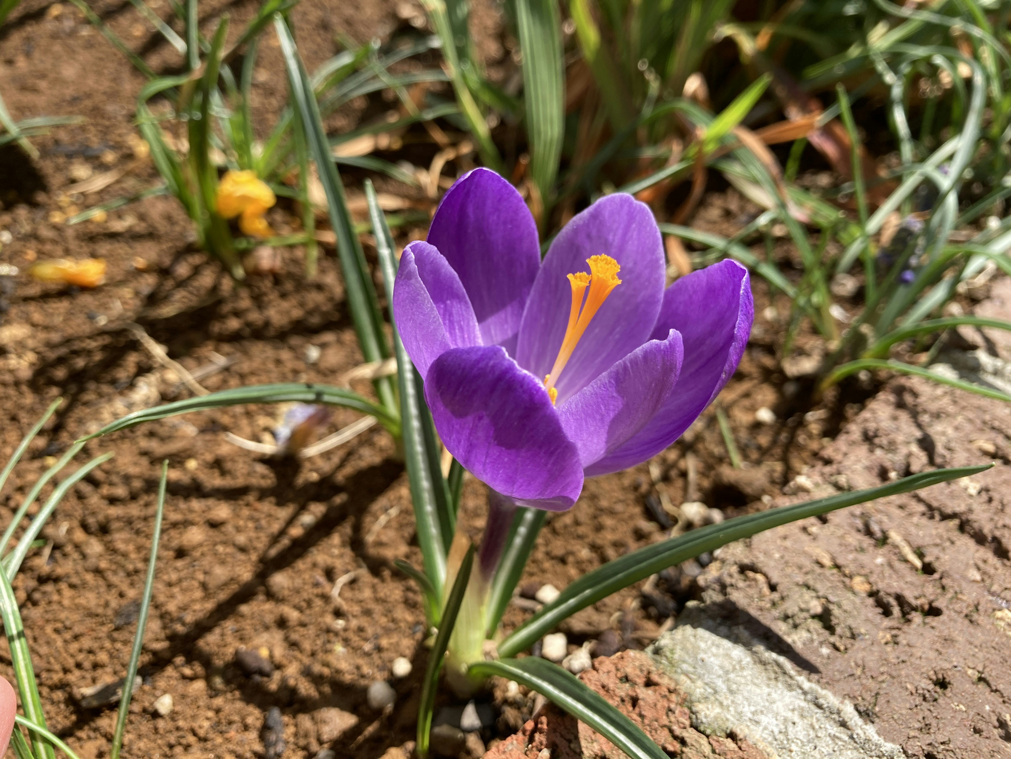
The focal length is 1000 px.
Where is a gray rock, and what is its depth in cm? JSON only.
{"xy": [467, 716], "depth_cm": 18.8}
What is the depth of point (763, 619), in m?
0.18
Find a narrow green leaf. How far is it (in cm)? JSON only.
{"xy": [693, 548], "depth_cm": 16.2}
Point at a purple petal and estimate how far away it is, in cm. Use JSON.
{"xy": [706, 354], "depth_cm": 15.4}
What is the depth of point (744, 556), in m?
0.19
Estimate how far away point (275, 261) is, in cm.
27.0
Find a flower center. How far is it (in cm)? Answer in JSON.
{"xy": [587, 311], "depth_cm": 16.2}
